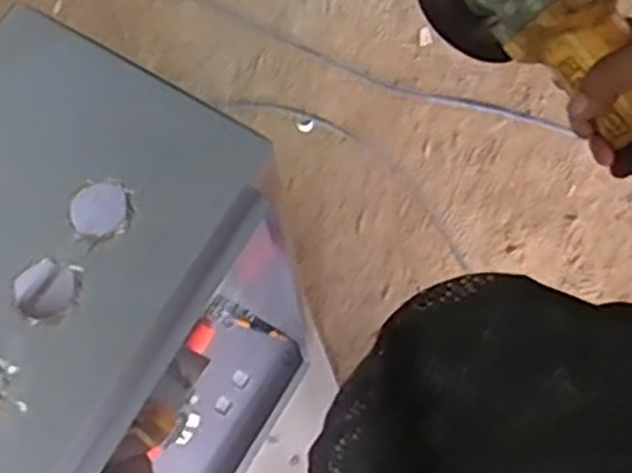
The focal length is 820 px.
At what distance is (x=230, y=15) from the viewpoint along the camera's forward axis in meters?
1.619

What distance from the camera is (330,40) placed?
169.7 centimetres

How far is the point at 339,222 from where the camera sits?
1556mm

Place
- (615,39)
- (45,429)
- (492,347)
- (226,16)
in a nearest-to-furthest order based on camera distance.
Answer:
(492,347), (45,429), (615,39), (226,16)

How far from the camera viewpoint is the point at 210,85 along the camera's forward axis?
1600mm

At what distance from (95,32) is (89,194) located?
1156mm

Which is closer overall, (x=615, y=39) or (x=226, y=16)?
(x=615, y=39)

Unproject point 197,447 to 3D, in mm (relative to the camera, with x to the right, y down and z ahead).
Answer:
(-204, 362, 1428)

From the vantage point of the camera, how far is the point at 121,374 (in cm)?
49.1

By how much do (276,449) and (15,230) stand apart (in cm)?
104.3

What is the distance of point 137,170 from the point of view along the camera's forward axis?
1.662ft

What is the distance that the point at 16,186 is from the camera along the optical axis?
496 mm

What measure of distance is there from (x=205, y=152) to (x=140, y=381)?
0.480ft

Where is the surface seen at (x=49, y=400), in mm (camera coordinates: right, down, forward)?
(-154, 95, 477)

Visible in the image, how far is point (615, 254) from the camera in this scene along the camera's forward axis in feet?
5.084

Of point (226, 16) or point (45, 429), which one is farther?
point (226, 16)

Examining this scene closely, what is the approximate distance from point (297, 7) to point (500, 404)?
58.16 inches

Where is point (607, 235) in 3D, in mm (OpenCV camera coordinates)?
(547, -2, 1542)

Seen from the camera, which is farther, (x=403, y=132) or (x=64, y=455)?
(x=403, y=132)

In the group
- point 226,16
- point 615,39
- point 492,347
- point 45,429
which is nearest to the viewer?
point 492,347

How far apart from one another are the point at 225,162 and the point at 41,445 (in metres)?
0.199

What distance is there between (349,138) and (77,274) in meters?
1.106

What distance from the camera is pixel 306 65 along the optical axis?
1.568m
